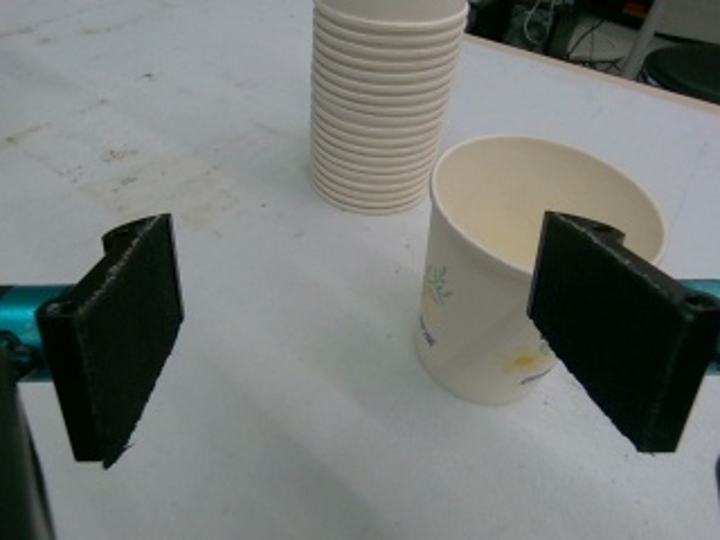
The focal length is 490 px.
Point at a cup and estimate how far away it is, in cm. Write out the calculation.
Pixel: (505, 178)
Opposite edges: (417, 346), (595, 159)
Apparent size = sqrt((595 - 417)^2 + (346 - 159)^2) = 258 px
Physical size ≈ 9.4 cm
Distance from the camera = focal length * physical size / apparent size = 490 * 9.4 / 258 = 17.9 cm
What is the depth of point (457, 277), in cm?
15.4
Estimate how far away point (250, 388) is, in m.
0.19
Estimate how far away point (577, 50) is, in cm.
197.8
